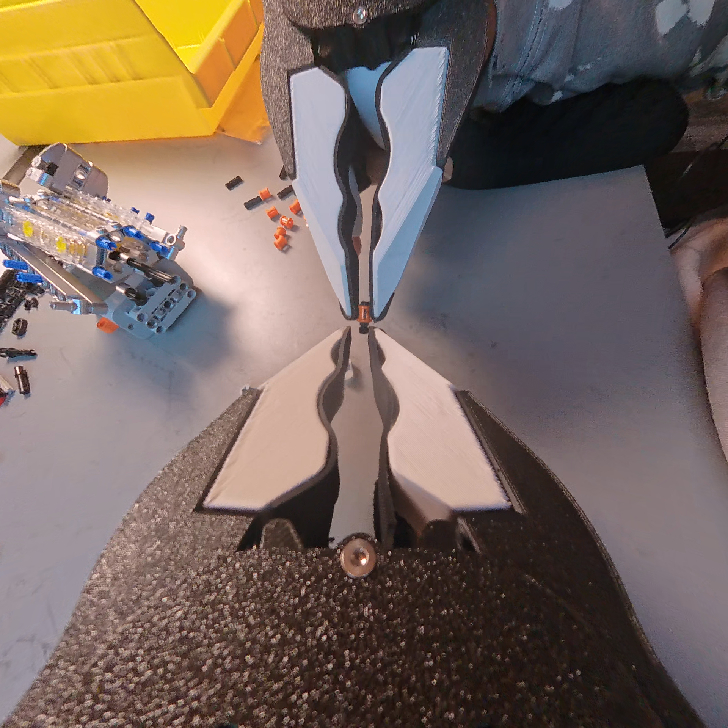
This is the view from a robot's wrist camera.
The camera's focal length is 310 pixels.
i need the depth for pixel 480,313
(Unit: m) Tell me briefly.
The estimated depth of pixel 480,313 from the camera is 0.191 m.

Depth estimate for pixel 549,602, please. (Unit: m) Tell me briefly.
The distance from the camera to pixel 549,602 is 0.047 m.

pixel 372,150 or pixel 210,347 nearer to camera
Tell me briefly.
The nearer to the camera, of pixel 372,150 and pixel 210,347, is pixel 372,150.

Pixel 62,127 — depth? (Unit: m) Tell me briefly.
Pixel 62,127 sits 0.323 m from the camera.

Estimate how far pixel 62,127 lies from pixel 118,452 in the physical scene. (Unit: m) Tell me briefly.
The segment joining pixel 118,452 and pixel 62,127 has a length of 0.374 m.

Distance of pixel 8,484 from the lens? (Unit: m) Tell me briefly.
The distance from the camera to pixel 8,484 is 0.188 m.

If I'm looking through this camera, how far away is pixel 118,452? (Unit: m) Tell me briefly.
The estimated depth of pixel 118,452 from the camera is 0.187 m.

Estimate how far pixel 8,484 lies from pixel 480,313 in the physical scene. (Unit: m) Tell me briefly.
The vector from pixel 480,313 to pixel 8,484 has a length of 0.310 m.

